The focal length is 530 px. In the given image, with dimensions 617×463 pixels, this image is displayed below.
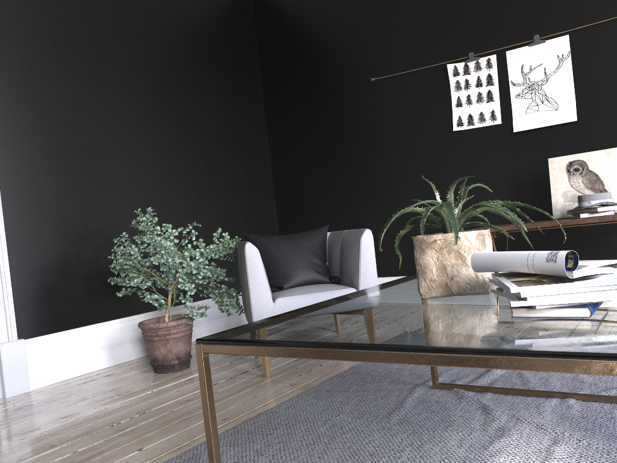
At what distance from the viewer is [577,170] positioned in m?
3.74

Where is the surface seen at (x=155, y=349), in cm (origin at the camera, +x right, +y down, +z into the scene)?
(-99, 70, 348)

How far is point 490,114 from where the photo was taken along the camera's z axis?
4340 millimetres

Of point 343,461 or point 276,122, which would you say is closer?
point 343,461

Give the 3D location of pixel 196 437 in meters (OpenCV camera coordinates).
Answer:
(-0.47, 0.83, 2.26)

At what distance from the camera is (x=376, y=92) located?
4.92 meters

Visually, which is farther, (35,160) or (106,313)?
(106,313)

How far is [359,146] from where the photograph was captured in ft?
16.6

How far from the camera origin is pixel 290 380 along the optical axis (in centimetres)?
301

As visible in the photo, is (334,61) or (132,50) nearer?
(132,50)

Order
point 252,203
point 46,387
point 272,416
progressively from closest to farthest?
point 272,416 → point 46,387 → point 252,203

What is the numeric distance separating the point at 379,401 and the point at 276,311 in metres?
0.91

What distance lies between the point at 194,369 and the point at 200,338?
7.51 feet

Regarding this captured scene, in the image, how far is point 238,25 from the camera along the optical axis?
5461 mm

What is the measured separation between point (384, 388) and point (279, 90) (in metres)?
3.78

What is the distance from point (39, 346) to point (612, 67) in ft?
14.5

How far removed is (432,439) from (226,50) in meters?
4.41

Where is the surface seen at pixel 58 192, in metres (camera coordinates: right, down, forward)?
(-1.76, -0.35, 3.76)

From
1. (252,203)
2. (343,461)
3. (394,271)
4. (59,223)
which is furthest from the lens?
(252,203)

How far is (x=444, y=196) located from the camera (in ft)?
15.1

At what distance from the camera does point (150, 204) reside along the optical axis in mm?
4392

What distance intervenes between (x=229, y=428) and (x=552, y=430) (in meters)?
1.29

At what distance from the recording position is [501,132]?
14.1ft
